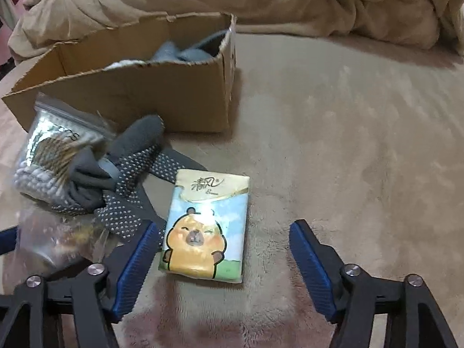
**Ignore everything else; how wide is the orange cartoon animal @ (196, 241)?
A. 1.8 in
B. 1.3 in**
B

